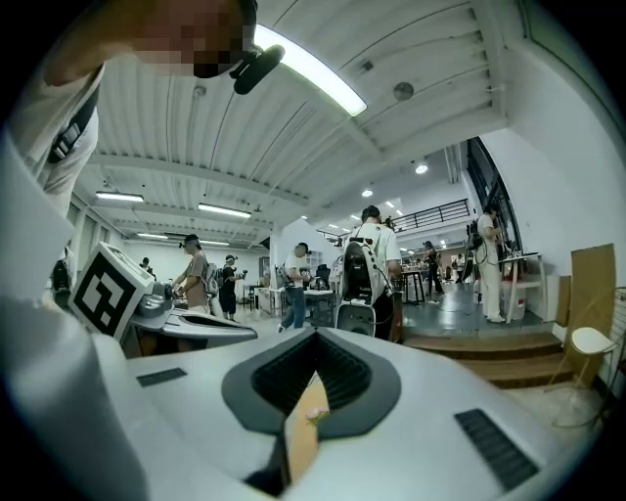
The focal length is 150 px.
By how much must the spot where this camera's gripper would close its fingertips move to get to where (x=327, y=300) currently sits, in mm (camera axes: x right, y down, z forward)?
(216, 831, 2612)

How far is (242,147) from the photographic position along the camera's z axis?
170.4 centimetres

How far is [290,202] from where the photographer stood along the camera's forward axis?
119.61 inches

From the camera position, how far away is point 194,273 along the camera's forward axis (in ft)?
4.54

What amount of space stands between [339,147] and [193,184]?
2806 millimetres

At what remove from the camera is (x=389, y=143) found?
176.7cm

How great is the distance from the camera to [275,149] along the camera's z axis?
1838mm

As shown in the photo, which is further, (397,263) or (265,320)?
(265,320)

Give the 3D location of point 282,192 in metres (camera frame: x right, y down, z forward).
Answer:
(-0.701, -1.282, 2.888)

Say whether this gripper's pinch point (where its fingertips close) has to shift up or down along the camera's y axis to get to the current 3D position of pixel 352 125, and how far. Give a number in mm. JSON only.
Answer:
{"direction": "up", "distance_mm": 1585}

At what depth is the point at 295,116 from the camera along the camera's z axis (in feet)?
4.48

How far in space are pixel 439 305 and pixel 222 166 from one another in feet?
15.59

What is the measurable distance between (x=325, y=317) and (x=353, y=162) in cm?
281.1

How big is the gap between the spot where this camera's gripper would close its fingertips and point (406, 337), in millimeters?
2104

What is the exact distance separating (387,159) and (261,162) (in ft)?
6.47

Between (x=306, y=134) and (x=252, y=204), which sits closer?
(x=306, y=134)

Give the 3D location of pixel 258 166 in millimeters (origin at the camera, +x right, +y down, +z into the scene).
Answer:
(-947, -1443, 2145)

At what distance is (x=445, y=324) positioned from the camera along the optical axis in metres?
1.54

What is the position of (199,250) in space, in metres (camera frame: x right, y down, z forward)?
(-1.394, -0.050, 1.495)

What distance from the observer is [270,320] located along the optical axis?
11.049ft

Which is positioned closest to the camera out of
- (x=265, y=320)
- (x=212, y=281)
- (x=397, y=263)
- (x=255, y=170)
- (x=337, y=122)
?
(x=397, y=263)

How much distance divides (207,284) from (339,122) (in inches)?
93.72

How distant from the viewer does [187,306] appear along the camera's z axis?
1.41 m

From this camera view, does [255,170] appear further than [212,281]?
Yes

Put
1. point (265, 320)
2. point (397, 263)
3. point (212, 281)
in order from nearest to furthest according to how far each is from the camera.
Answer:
point (397, 263), point (212, 281), point (265, 320)

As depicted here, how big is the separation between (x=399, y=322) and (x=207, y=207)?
3921 mm

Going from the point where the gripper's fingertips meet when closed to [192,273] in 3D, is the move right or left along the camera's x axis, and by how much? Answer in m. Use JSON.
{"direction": "left", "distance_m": 1.390}
